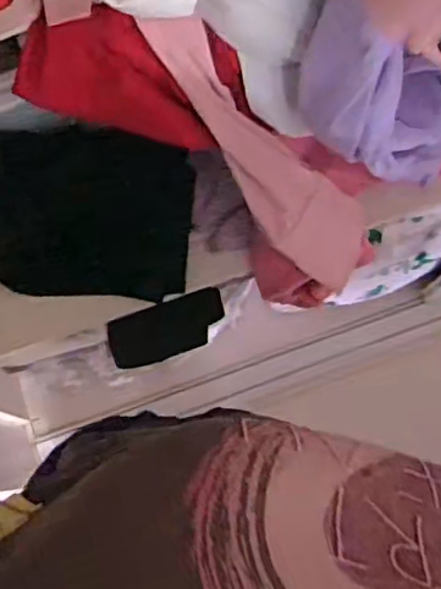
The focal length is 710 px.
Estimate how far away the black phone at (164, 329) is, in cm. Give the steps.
Edges: (108, 350), (224, 309)
Real size across the line of sight ≈ 16.6 cm
Size in pixels = √((224 − 108)² + (350 − 309)²) = 123 px
Depth = focal length × real size ÷ size in pixels = 710 × 16.6 ÷ 123 = 95.8 cm
